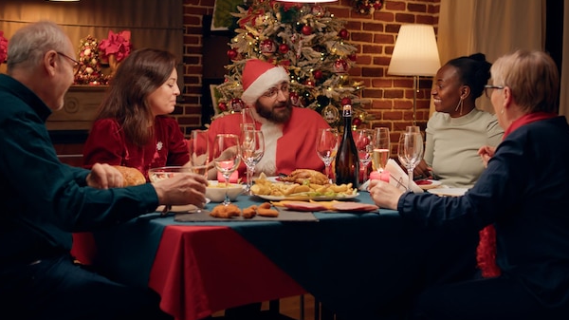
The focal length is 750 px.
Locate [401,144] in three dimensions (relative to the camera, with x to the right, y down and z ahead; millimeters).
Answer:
(415, -54, 2654)

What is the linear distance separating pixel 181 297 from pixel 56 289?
0.44m

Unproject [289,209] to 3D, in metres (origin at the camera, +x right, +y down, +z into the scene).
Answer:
(0.02, 0.16, 2.43)

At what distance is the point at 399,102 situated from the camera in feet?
22.2

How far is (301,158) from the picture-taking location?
446cm

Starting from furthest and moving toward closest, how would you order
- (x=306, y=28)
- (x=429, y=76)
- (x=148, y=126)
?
(x=429, y=76), (x=306, y=28), (x=148, y=126)

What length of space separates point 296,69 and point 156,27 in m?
1.59

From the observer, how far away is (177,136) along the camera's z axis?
3.55m

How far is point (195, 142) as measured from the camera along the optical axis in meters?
2.62

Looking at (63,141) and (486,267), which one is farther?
(63,141)

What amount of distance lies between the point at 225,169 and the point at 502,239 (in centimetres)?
94

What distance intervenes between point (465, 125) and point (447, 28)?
9.33ft

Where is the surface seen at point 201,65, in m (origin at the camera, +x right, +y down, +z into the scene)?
(-0.73, -0.83, 6.57)

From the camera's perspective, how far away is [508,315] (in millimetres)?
2311

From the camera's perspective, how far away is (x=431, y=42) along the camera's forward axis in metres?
6.06

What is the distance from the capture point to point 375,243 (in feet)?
7.90

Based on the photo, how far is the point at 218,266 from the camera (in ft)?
6.99

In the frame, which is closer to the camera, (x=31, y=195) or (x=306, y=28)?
(x=31, y=195)

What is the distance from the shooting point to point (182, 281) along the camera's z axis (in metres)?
2.09

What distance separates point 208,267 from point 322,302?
0.42 metres

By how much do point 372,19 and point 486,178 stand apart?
4.46m

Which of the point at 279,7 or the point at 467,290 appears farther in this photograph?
the point at 279,7

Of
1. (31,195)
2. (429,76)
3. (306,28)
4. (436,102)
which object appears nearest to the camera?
(31,195)
